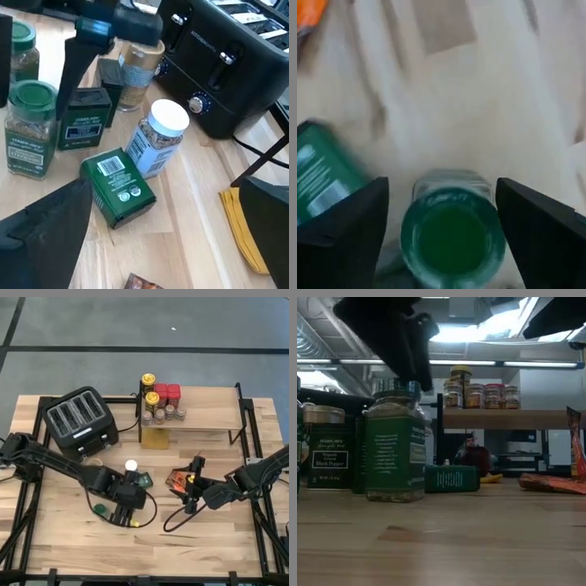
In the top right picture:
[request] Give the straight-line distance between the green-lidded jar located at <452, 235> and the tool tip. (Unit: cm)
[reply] 1.8 centimetres
